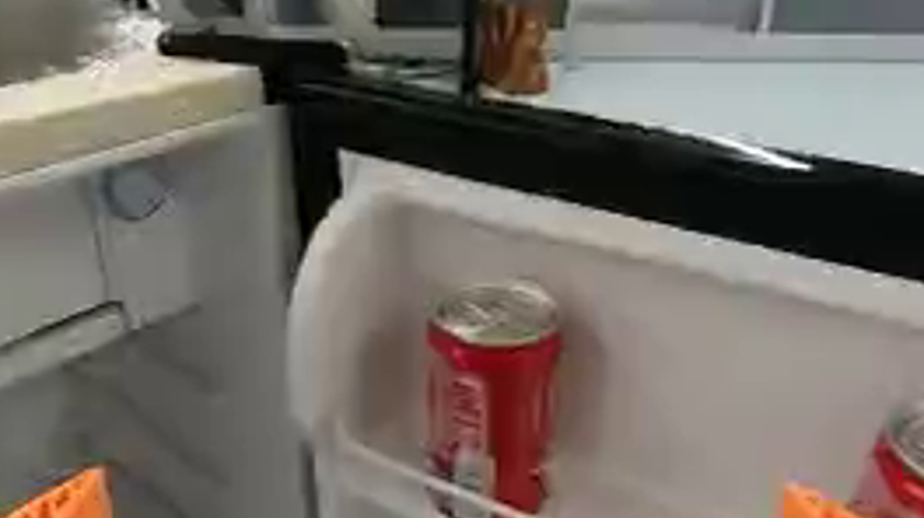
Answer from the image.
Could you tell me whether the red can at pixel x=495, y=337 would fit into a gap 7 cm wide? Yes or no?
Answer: yes
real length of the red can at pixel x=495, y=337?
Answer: 9.3 cm
